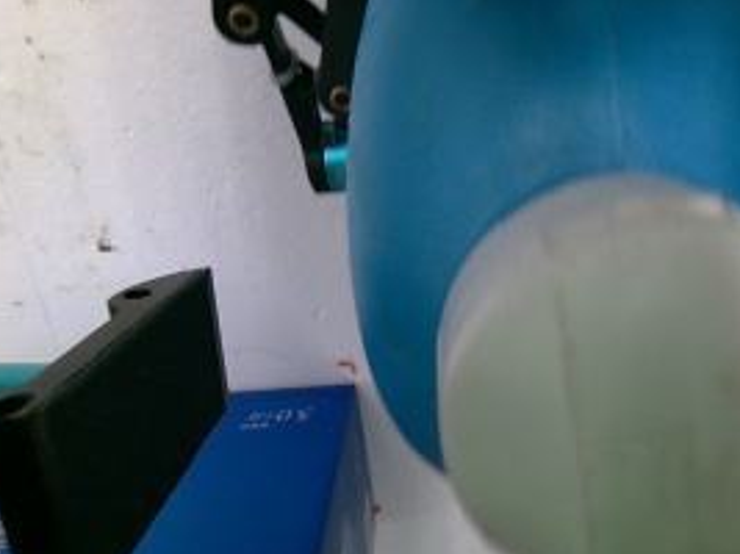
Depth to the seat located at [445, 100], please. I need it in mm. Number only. seat not found
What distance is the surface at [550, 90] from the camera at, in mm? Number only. 70
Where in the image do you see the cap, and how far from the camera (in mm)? [641, 414], 57 mm
